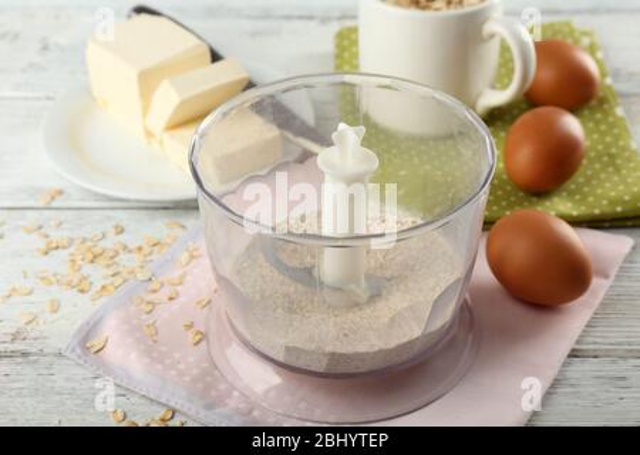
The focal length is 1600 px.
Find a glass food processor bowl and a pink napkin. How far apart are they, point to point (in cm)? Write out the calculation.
Glass food processor bowl: at (313, 259), depth: about 76.5 cm
Pink napkin: at (215, 400), depth: about 77.4 cm
Gap in the image plane: about 8.3 cm
Depth gap = 77.4 - 76.5 = 0.9 cm
Total distance = sqrt(gap in the image plane^2 + depth gap^2) = sqrt(8.3^2 + 0.9^2) = 8.3 cm
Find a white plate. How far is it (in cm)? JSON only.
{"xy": [115, 150], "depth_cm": 96.7}
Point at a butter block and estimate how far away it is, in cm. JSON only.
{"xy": [140, 66], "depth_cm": 96.8}
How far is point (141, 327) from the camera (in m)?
0.817
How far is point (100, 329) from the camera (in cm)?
81.6
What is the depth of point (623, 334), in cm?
81.7
